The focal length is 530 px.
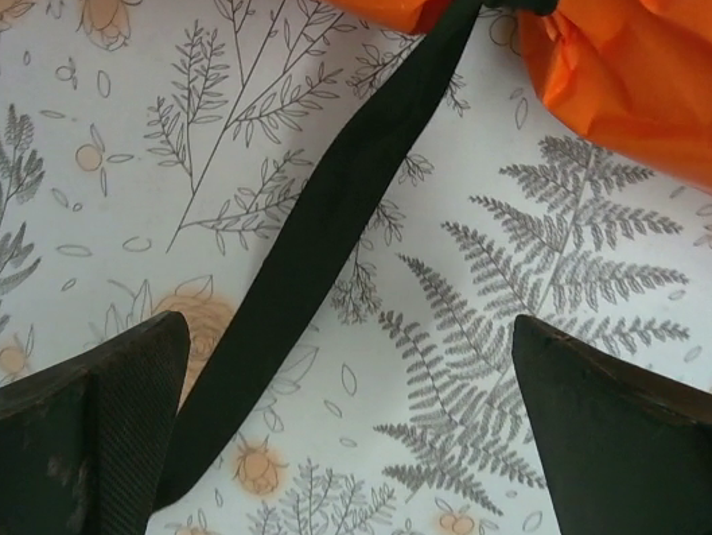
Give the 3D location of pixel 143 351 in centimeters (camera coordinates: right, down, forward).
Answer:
(-4.9, 1.9, 12.0)

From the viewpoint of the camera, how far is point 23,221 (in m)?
0.189

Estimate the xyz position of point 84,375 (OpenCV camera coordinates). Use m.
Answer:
(-0.052, 0.020, 0.099)

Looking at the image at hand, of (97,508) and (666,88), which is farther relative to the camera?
(666,88)

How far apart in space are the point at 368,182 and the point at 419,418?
0.091 m

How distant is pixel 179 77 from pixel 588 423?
0.508 feet

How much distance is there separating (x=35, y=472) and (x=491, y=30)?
0.161 m

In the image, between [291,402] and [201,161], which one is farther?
[291,402]

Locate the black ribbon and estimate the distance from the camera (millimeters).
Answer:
(335, 204), 177 millimeters

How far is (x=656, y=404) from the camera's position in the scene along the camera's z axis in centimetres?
8.3

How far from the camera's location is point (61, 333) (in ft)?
0.658

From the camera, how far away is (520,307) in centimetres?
18.5

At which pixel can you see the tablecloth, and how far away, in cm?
[456,272], 18.3 cm

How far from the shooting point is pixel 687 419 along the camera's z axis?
0.075m

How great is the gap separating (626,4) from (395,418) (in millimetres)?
150

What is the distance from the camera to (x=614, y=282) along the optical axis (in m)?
0.180

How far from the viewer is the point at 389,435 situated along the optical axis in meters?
0.203

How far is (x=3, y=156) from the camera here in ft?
0.599

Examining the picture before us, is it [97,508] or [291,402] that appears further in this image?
[291,402]
